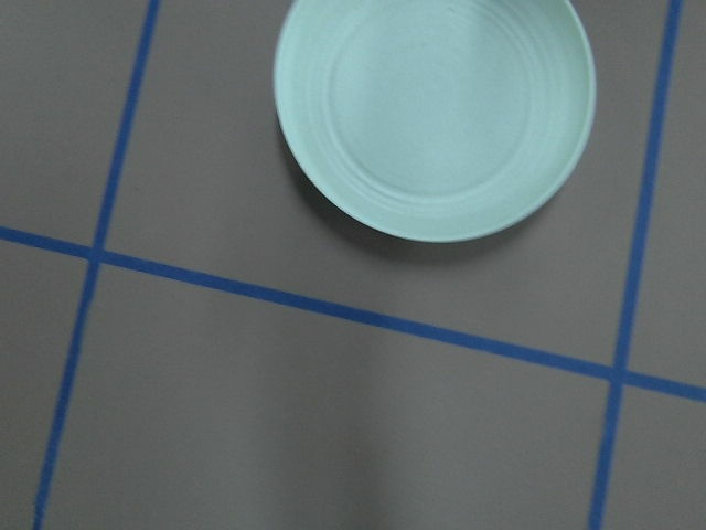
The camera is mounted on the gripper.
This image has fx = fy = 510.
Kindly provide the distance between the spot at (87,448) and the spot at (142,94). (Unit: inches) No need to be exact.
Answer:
The vector from the spot at (87,448) to the spot at (142,94) has a length of 11in.
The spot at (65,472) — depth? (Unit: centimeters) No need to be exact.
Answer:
The estimated depth of the spot at (65,472) from the camera is 40cm.
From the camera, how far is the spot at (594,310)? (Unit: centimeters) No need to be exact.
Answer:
Along the camera's viewing axis, the spot at (594,310) is 38cm out.
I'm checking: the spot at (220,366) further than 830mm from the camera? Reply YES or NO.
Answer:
NO
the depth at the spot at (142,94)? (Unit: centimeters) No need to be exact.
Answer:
The camera sees the spot at (142,94) at a depth of 41cm.
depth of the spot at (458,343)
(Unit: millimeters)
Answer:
The spot at (458,343) appears at a camera distance of 385mm.
